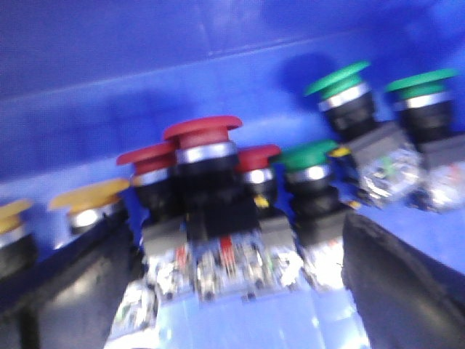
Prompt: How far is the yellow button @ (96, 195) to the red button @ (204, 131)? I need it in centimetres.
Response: 6.0 cm

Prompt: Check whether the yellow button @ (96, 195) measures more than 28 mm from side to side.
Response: No

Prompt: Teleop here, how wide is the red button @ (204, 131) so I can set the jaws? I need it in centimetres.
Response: 1.2 cm

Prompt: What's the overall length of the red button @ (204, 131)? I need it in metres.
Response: 0.036 m

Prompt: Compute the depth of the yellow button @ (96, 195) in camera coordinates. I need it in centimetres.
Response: 16.8 cm

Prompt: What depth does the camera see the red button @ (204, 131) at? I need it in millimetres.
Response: 159 mm

